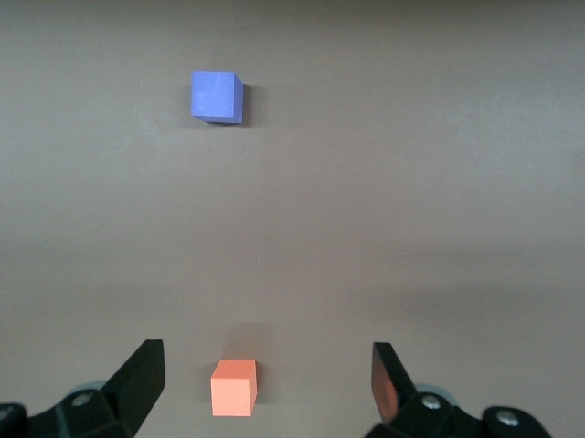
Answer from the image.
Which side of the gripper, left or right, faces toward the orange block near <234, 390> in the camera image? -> left
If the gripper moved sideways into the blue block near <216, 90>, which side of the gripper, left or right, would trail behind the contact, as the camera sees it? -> right
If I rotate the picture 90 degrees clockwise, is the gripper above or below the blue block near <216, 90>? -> below
